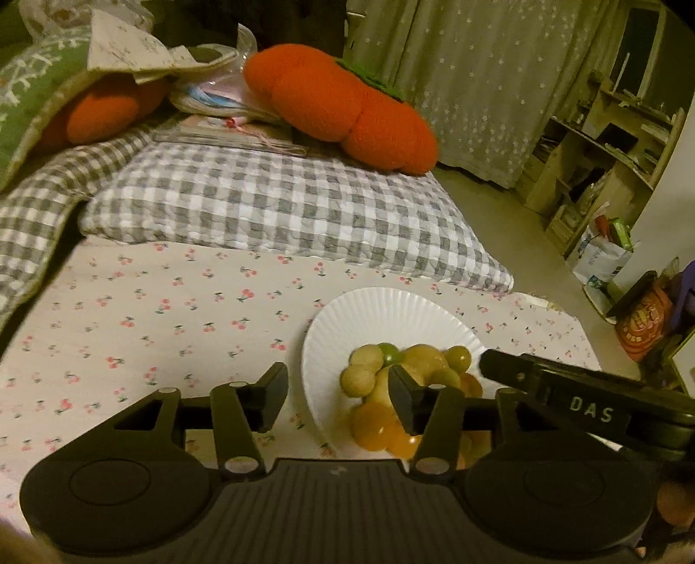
> Where would you grab the small round brownish-green fruit at pixel (457, 357), its right or left side, to pull it in toward the middle of the image?
left
> Would the small round brownish-green fruit at pixel (457, 357) have to move leftward in the picture to reach its centre?
yes
